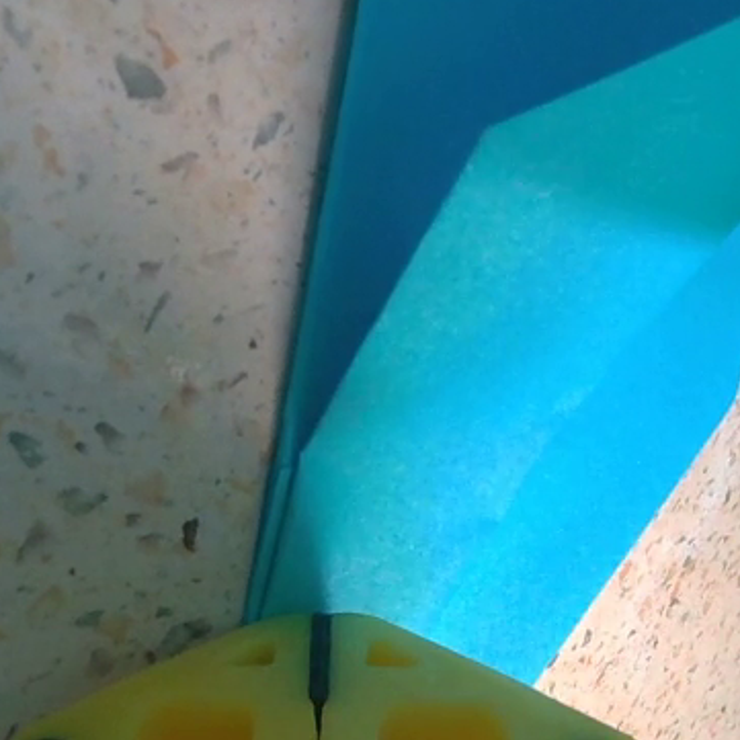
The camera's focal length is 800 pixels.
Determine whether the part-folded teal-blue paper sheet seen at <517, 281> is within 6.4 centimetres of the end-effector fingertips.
Yes
